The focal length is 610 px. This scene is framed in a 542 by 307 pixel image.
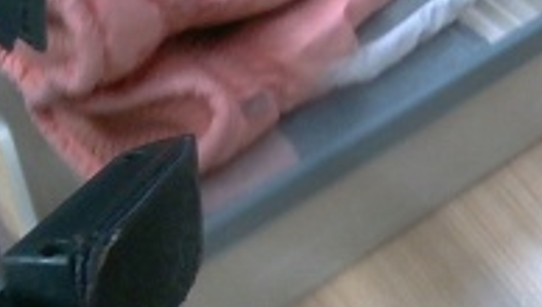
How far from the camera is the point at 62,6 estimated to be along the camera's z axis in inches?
7.14

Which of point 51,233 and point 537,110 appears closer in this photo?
point 51,233

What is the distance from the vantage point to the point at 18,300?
6.8 centimetres

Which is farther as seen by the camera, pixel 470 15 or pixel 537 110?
pixel 470 15

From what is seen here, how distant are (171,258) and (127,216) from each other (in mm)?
14

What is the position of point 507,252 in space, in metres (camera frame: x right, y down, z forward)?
(0.097, 0.041, 0.238)

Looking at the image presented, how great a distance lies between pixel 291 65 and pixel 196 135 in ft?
0.151

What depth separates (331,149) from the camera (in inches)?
7.26

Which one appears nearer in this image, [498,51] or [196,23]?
[498,51]

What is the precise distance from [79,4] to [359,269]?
0.147m

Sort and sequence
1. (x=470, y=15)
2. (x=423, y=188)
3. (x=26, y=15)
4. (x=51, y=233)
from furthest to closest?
(x=470, y=15), (x=423, y=188), (x=26, y=15), (x=51, y=233)

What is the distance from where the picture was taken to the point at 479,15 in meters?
0.311

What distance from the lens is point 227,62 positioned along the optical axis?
9.03 inches

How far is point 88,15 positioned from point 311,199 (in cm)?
8.7

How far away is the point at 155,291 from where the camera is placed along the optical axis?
8.1 cm

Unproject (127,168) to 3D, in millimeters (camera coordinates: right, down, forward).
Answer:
(-19, 2, 87)

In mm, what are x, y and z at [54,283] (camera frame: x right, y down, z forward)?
(-21, 13, 66)

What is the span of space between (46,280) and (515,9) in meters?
0.296

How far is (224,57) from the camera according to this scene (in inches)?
9.09

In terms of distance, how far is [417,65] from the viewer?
0.282m

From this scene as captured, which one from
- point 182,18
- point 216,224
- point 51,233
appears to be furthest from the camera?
point 182,18

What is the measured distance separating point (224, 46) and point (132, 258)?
0.167 meters

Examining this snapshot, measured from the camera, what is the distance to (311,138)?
257mm
